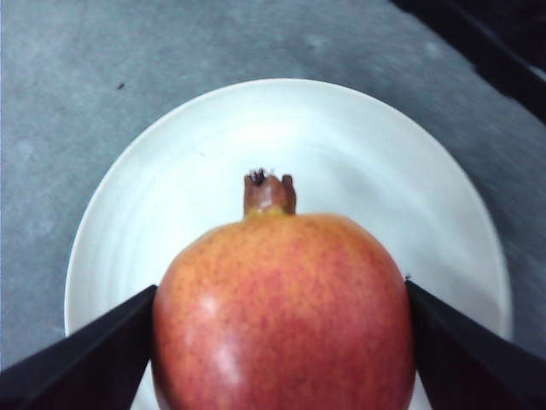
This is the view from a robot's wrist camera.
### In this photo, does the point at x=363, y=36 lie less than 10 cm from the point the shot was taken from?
No.

